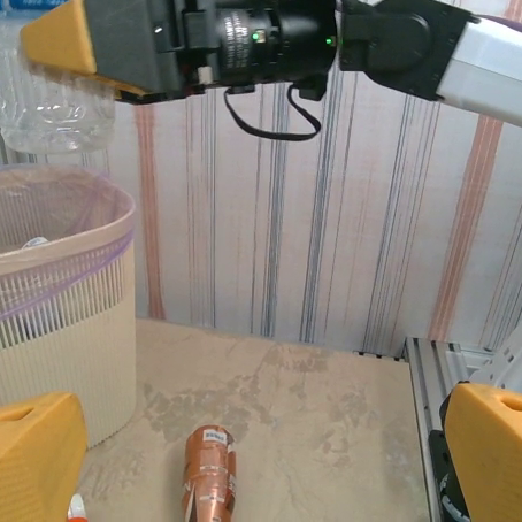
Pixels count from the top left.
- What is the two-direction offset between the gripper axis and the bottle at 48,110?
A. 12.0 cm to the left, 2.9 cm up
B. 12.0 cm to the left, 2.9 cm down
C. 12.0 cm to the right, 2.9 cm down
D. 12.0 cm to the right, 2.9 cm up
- A. 12.0 cm to the left, 2.9 cm up
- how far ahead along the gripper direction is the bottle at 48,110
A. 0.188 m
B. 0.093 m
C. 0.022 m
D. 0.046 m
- A. 0.188 m
